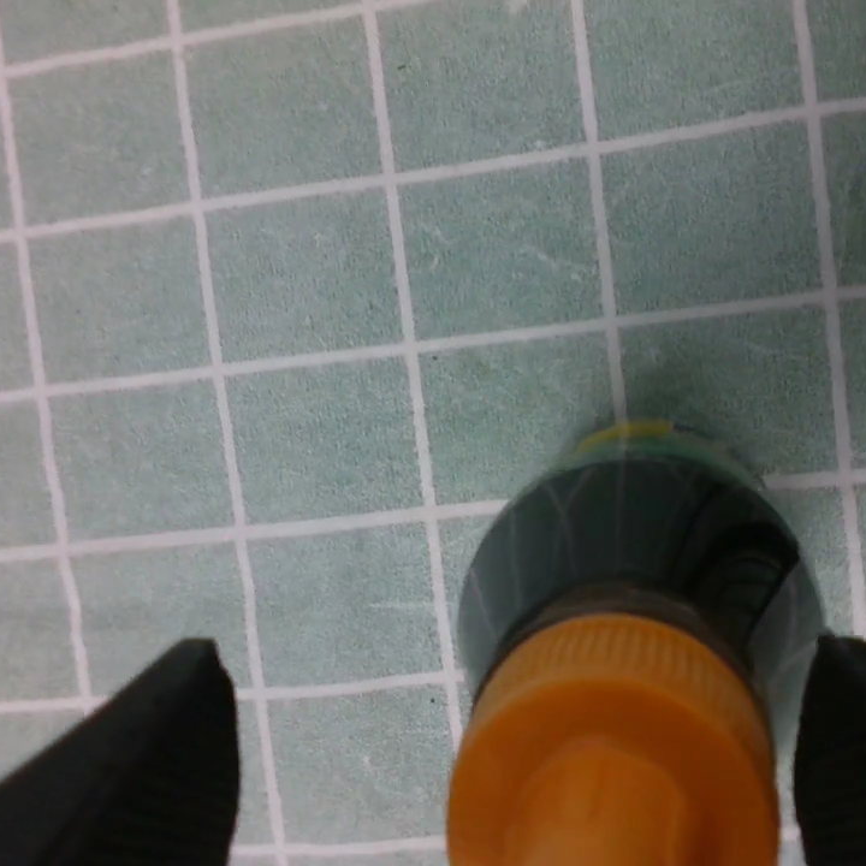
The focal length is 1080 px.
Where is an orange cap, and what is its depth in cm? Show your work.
Location: (614, 761)
Endpoints: (463, 739), (769, 739)
Size in the image = 769 - 463 = 306 px
True size ≈ 2.8 cm
Depth = focal length * true size / size in the image = 1080 * 2.8 / 306 = 9.9 cm
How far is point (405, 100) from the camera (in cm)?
25.4
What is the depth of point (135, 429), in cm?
27.1
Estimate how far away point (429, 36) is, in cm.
25.2
